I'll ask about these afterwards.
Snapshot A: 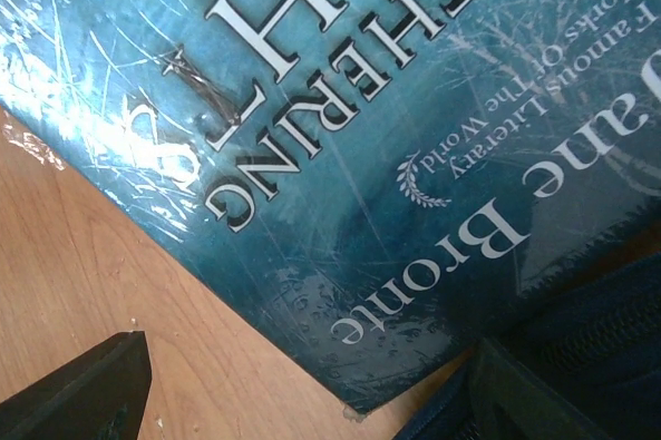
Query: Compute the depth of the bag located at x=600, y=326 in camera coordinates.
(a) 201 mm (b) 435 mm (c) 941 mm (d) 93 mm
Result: (d) 93 mm
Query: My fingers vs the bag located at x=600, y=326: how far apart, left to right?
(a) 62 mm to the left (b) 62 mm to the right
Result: (b) 62 mm to the right
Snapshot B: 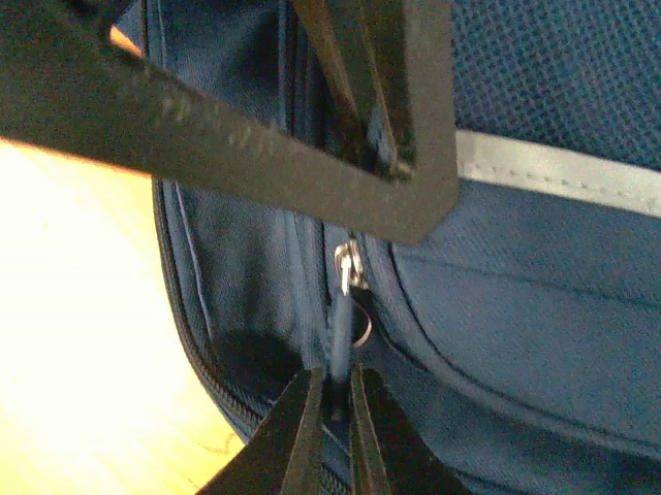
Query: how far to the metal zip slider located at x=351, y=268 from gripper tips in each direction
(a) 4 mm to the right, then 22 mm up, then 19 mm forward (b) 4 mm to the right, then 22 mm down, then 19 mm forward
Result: (a) 4 mm to the right, then 22 mm up, then 19 mm forward
